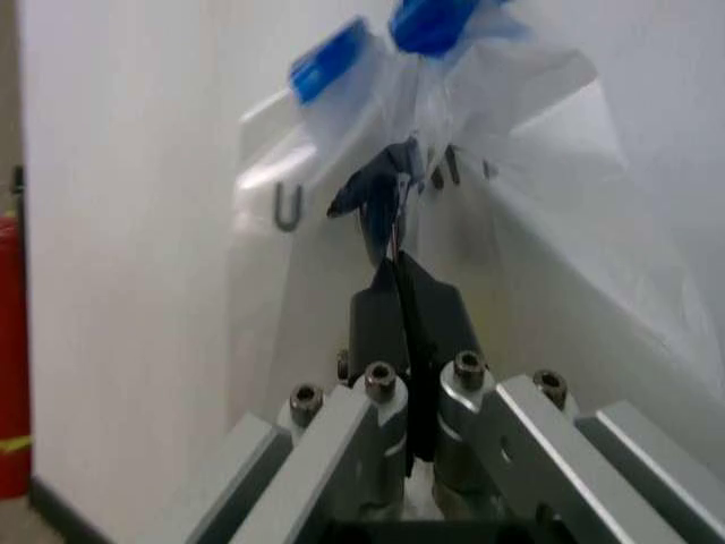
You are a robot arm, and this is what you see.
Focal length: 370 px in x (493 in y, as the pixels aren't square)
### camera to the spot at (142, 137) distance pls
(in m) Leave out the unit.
0.487

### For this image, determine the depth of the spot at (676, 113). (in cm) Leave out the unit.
22.6

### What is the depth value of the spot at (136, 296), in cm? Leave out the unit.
50.6

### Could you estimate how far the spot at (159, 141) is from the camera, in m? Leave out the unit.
0.470

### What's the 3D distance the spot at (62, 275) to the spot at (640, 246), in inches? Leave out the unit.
30.3

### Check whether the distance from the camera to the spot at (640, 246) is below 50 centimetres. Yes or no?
yes

